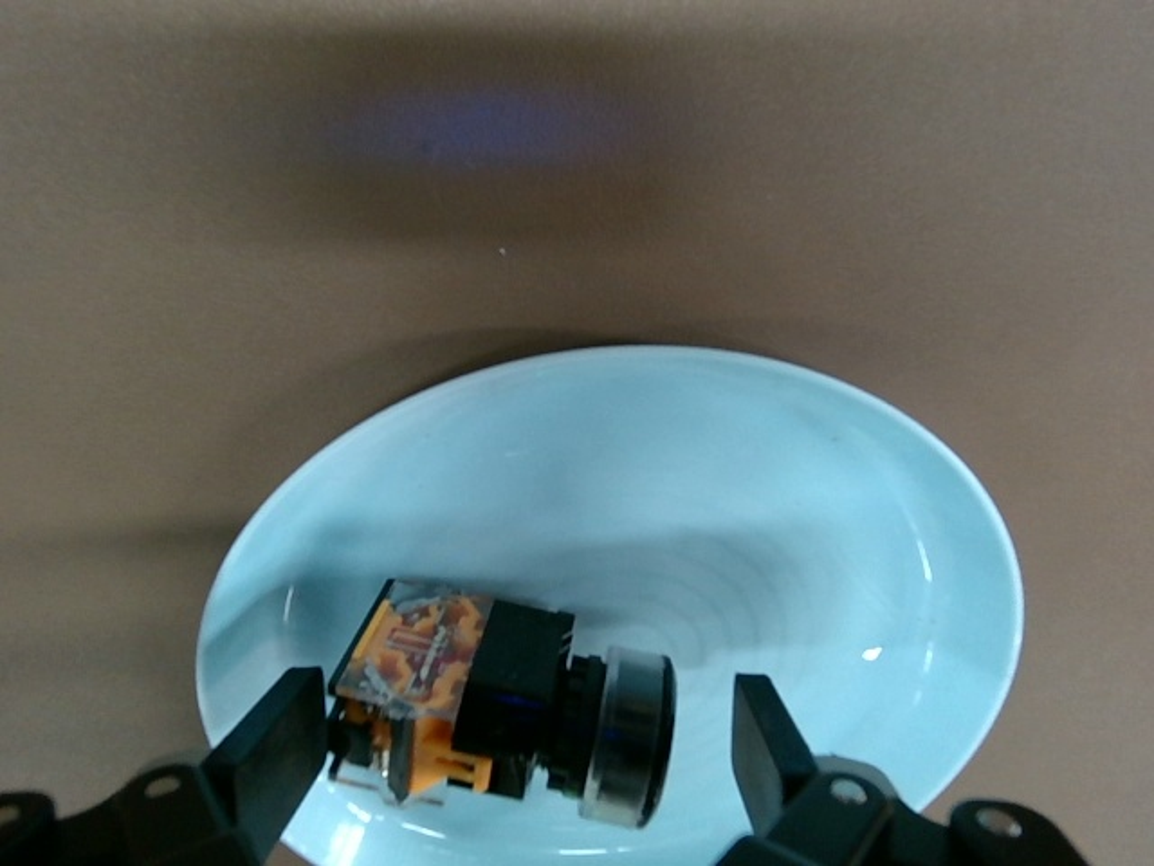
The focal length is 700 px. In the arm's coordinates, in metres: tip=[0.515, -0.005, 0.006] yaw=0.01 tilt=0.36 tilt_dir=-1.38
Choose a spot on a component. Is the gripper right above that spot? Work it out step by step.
Component: pixel (458, 686)
Where the gripper would land: (535, 689)
Gap right in the picture: about -0.015 m
Gap up in the picture: about 0.023 m
Picture right, in the arm's axes = (cos(yaw), sin(yaw)) = (cos(0.01), sin(0.01)) = (1.000, 0.010)
Picture up, in the arm's axes = (-sin(yaw), cos(yaw)) = (-0.010, 1.000)
Move = gap right * picture right + gap up * picture up = -0.015 * (1.000, 0.010) + 0.023 * (-0.010, 1.000) = (-0.015, 0.023) m
Goal = tip + move = (0.515, -0.005) + (-0.015, 0.023) = (0.500, 0.018) m
Length of the move = sqrt((-0.015)^2 + 0.023^2) = 0.027 m
Lined up (within 0.02 m)? 0.027 >= 0.02, so no
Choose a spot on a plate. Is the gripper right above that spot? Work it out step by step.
Plate: pixel (731, 513)
Where the gripper would land: (535, 689)
Gap right in the picture: about 0.045 m
Gap up in the picture: about 0.042 m
Picture right, in the arm's axes = (cos(yaw), sin(yaw)) = (cos(0.01), sin(0.01)) = (1.000, 0.010)
Picture up, in the arm's axes = (-sin(yaw), cos(yaw)) = (-0.010, 1.000)
Move = gap right * picture right + gap up * picture up = 0.045 * (1.000, 0.010) + 0.042 * (-0.010, 1.000) = (0.045, 0.042) m
Goal = tip + move = (0.515, -0.005) + (0.045, 0.042) = (0.560, 0.037) m
Length of the move = sqrt(0.045^2 + 0.042^2) = 0.062 m
Lined up (within 0.02 m)? 0.062 >= 0.02, so no
